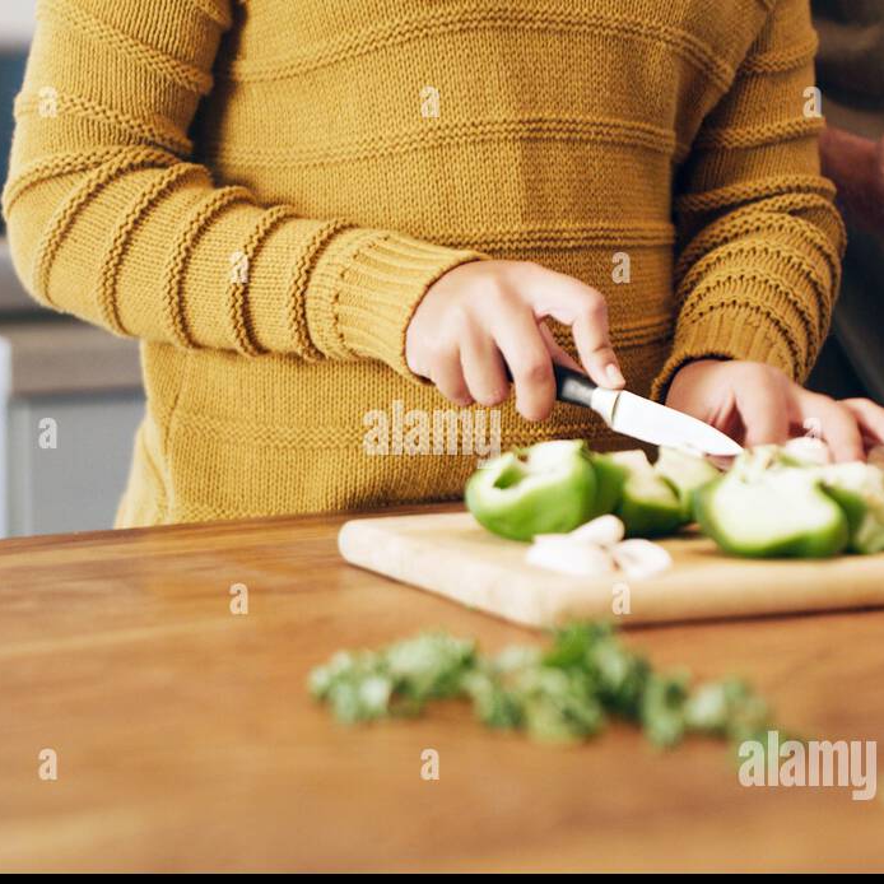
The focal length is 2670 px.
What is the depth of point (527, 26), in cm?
173.9
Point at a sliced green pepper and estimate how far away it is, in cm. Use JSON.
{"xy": [772, 511], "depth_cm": 134.8}
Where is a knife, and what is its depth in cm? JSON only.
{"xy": [642, 417], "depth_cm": 152.6}
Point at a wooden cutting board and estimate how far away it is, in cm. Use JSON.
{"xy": [678, 589], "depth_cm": 128.8}
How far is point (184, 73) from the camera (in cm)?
170.5
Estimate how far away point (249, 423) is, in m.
1.788
